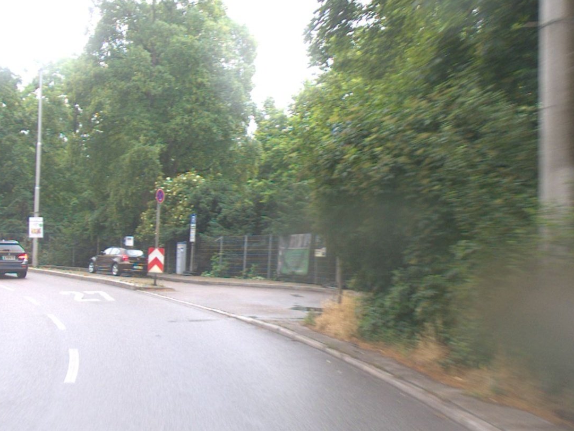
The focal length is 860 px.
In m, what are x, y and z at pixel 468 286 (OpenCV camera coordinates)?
(2.22, 0.83, 10.50)

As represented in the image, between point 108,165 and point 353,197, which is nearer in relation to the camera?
point 353,197

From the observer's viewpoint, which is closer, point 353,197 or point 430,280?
point 430,280

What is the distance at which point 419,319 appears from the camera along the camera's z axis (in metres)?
12.0

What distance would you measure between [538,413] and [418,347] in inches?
159

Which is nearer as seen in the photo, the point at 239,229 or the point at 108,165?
the point at 239,229

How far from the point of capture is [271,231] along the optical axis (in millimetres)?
39966

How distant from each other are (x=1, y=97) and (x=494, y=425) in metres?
61.3

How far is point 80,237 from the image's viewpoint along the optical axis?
182 feet

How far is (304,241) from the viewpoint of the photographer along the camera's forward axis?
34.2 metres

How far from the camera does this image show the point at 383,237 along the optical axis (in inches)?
481

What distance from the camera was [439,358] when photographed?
9.63 meters

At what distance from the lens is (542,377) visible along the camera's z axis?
8.08 meters

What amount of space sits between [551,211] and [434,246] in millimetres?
4270

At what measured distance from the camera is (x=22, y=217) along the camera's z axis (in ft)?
204

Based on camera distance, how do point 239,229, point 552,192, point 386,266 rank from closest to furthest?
point 552,192 → point 386,266 → point 239,229

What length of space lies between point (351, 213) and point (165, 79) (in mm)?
37623

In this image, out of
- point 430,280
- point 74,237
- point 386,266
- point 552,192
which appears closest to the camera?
point 552,192

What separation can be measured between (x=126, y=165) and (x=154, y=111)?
13.7 ft

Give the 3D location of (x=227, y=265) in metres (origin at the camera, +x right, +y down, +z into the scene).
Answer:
(-2.95, 2.38, 42.47)

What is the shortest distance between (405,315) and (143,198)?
46700 millimetres

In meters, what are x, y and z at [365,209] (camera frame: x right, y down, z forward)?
(1.14, -0.08, 12.55)

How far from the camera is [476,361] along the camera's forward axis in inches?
380
